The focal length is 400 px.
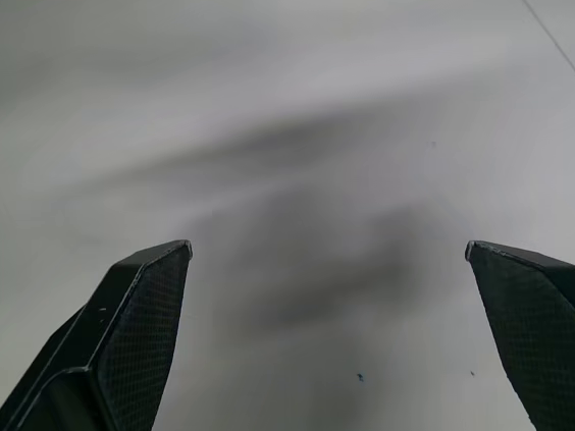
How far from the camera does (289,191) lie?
0.593 feet

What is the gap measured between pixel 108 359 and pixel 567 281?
0.078 meters

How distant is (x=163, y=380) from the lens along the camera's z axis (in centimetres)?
8.0

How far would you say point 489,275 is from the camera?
0.310ft

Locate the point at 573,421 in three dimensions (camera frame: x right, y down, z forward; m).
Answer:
(0.047, 0.034, 0.066)

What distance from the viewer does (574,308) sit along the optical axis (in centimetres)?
6.6

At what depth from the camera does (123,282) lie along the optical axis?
69mm

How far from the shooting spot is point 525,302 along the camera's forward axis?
8.0 cm

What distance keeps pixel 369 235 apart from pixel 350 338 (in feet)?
0.155

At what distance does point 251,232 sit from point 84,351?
4.41 inches

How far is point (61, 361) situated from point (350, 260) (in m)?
0.128

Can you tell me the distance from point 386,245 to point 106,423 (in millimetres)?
137

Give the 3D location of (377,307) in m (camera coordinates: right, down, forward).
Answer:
(0.035, 0.036, 0.159)

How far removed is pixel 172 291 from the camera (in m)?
0.087

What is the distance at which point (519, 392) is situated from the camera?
0.082m

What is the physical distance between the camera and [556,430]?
71mm

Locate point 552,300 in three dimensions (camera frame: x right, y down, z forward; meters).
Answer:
(0.046, 0.015, 0.071)
